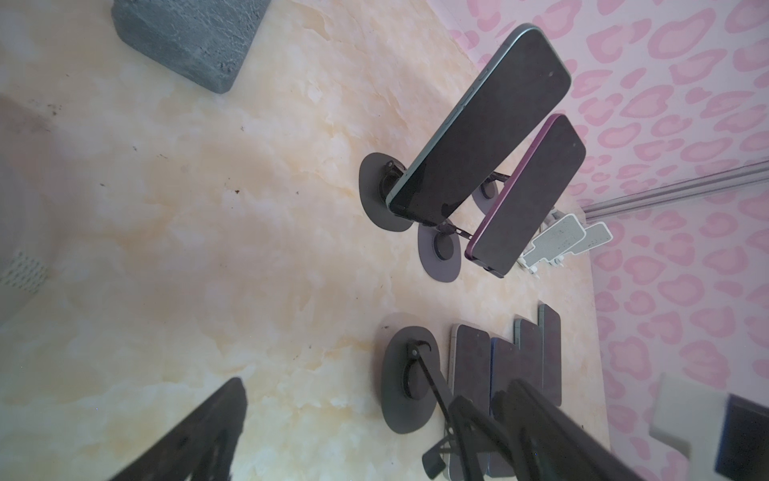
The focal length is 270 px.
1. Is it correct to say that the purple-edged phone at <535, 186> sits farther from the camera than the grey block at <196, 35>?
yes
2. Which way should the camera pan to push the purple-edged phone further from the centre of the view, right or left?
left
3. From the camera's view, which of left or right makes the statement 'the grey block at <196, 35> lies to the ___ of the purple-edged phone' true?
left
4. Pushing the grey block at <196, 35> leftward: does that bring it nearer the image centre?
no
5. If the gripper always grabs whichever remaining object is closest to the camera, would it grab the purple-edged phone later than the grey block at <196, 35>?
yes
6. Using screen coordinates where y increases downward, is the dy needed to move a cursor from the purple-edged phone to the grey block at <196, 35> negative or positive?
negative
